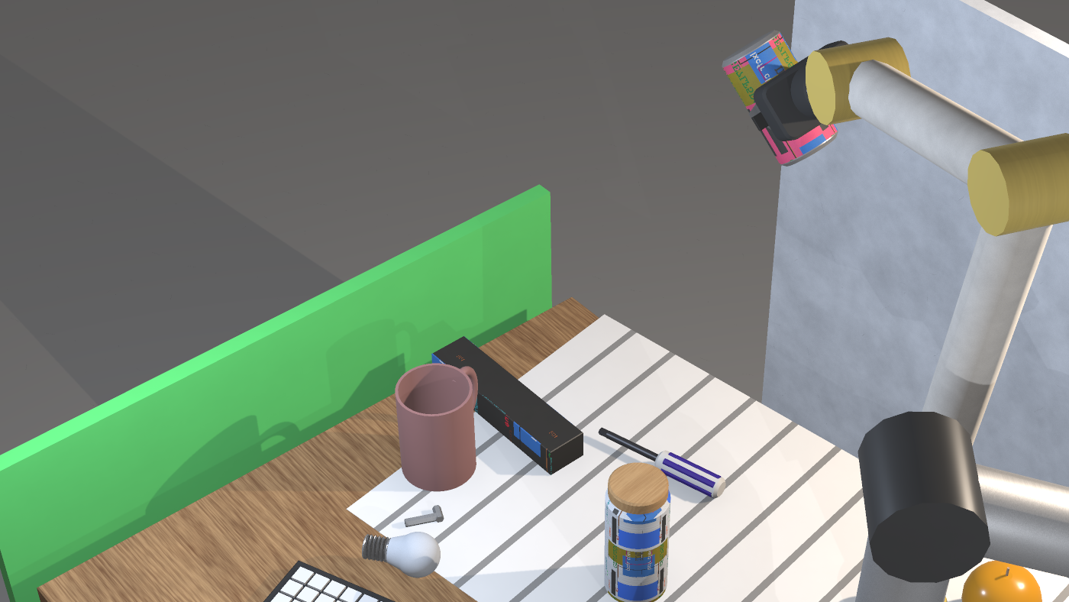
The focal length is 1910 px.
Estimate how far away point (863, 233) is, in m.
2.329
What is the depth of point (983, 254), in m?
1.460
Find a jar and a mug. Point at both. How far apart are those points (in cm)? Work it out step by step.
Jar: at (637, 533), depth ≈ 180.3 cm
Mug: at (440, 437), depth ≈ 195.1 cm
Offset across the image ≈ 21.0 cm
Depth offset = 195.1 − 180.3 = 14.8 cm
Total distance = √(offset across the image² + depth offset²) = √(21.0² + 14.8²) = 25.7 cm
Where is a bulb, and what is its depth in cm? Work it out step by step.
Location: (405, 552)
Edges: (362, 554), (440, 554)
Size in pixels = 440 − 362 = 78 px
True size ≈ 8.0 cm
Distance = focal length × true size ÷ size in pixels = 1910 × 8.0 ÷ 78 = 195.9 cm
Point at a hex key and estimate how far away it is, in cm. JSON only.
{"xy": [426, 518], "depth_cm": 196.3}
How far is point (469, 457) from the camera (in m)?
1.998
